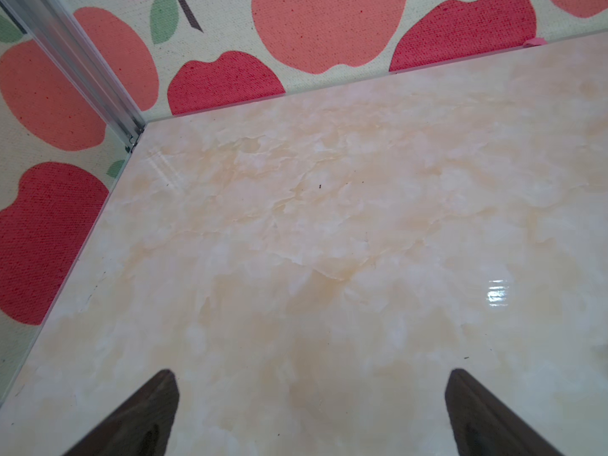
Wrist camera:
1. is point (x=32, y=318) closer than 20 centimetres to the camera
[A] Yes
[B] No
[B]
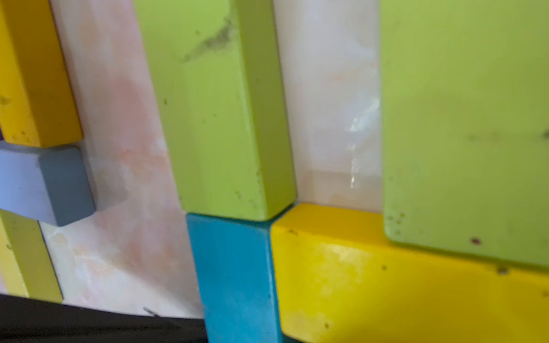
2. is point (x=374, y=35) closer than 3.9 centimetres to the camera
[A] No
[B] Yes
[A]
